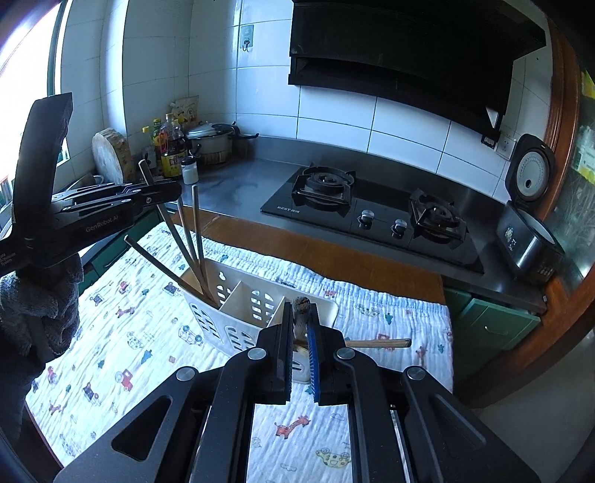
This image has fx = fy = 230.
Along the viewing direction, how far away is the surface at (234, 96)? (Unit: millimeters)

about 912 mm

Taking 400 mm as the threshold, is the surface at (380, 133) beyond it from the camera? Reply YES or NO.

YES

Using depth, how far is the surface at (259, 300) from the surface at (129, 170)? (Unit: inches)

about 32.0 in

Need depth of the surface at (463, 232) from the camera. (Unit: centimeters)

about 64.9 cm

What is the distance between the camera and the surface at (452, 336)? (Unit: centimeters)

about 37.5 cm

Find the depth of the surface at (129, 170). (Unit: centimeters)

about 68.2 cm

